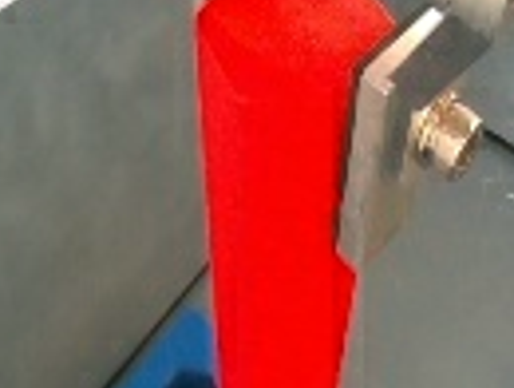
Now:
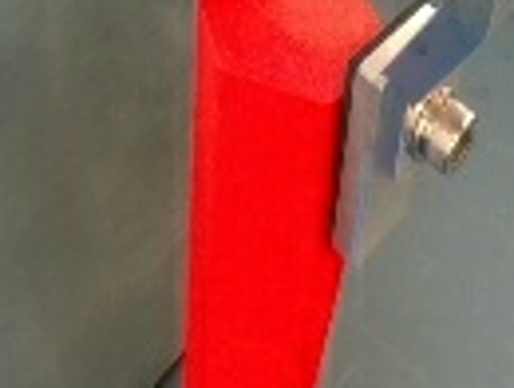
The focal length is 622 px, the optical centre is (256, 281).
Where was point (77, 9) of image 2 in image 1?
[87, 105]
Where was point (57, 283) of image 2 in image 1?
[77, 280]
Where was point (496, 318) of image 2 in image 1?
[361, 297]
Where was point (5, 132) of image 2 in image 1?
[45, 186]
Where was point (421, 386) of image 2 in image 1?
hidden
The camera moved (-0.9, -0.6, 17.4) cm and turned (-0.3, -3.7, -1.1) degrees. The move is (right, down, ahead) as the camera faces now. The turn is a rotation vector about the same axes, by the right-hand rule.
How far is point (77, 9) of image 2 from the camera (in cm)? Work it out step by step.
Same point in image 1: (87, 105)
Lens distortion: small, but non-square pixels can throw off triangulation
Depth ≈ 29.4 cm
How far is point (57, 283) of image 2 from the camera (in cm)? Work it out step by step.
Same point in image 1: (77, 280)
Lens distortion: small
Without the rotation = (77, 280) rotated by (0.3, 3.7, 1.1) degrees = (120, 274)
Parallax in x = 120 - 57 = 63 px
Pixels from centre = 120 - 256 = -136 px
Depth = (focal length × move right - pixels from centre × move ahead) / parallax = (622 × (-0.9) - (-136) × 17.4) / 63 = (-559.8 - (-2366.4)) / 63 = 1806.6 / 63 = 28.7 cm
